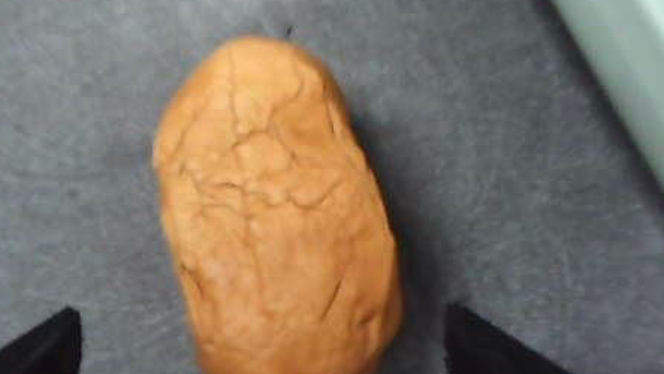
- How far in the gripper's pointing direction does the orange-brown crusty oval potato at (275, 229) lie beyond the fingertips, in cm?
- 2.0 cm
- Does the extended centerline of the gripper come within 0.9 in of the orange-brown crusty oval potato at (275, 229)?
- yes
